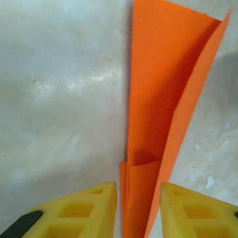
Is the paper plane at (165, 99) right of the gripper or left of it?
Right, I think.
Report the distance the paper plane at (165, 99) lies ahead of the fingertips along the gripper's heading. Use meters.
Roughly 0.060 meters ahead of the tips.
